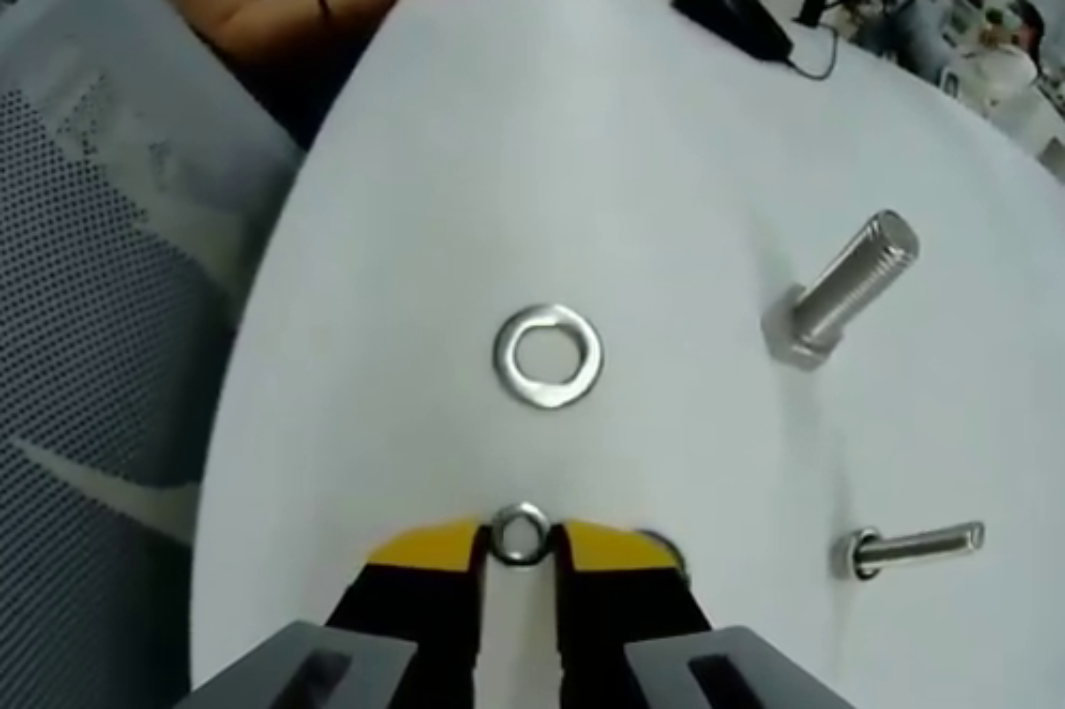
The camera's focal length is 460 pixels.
<question>Planning a pinch grasp on the small silver washer at <541, 393>: how wide is it?
[A] 1.4 inches
[B] 5.0 inches
[C] 0.7 inches
[D] 2.6 inches</question>
<answer>[A]</answer>
<question>Depth estimate for the small silver washer at <541, 393>, please.
[A] 2.9 inches
[B] 5.6 inches
[C] 4.0 inches</question>
<answer>[B]</answer>
